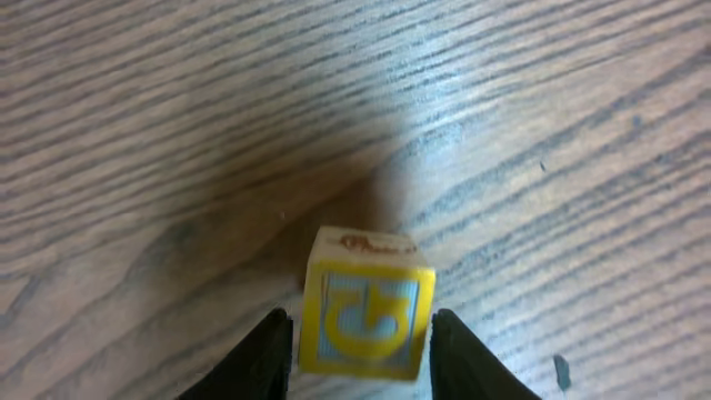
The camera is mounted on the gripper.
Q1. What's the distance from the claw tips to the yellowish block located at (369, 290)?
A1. 1.9 centimeters, roughly.

